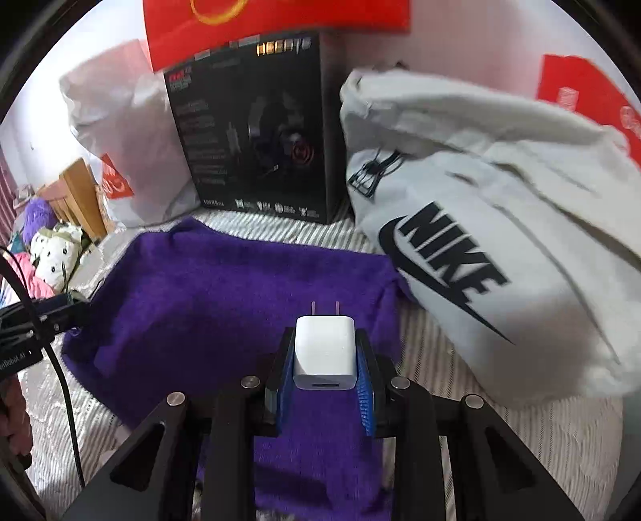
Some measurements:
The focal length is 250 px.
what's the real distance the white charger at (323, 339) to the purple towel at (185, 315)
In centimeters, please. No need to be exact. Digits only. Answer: 18
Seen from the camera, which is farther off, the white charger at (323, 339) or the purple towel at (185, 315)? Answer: purple towel
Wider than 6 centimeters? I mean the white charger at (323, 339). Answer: no
